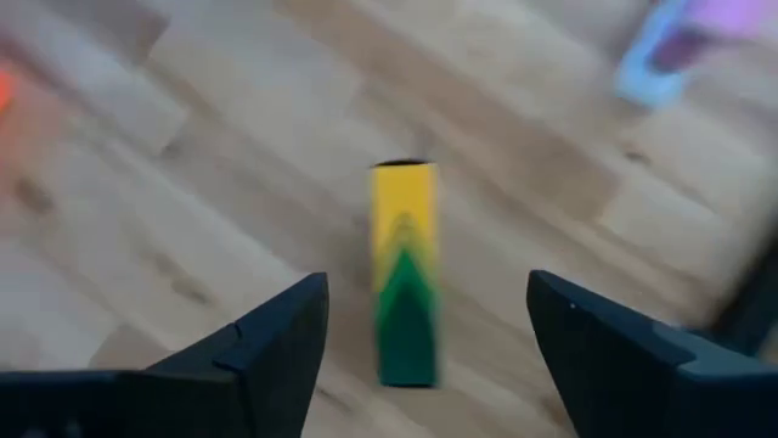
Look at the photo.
<question>What's the straight-line gap from fingertip to the box near [404, 274]? Reply in plain English.</question>
<answer>Around 0.069 meters, I'd say.</answer>
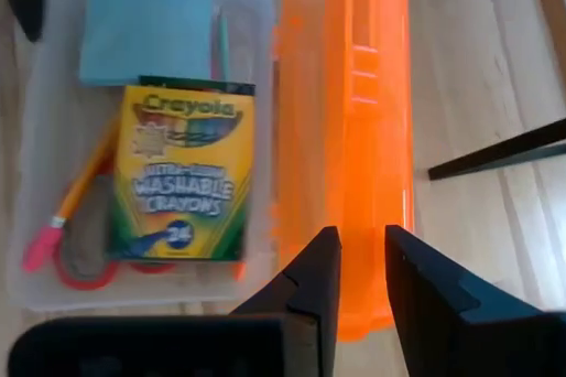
<question>What's the straight-line gap from fingertip to the pencil near [73, 205]? Reply in plain English.</question>
<answer>Around 0.199 meters, I'd say.</answer>
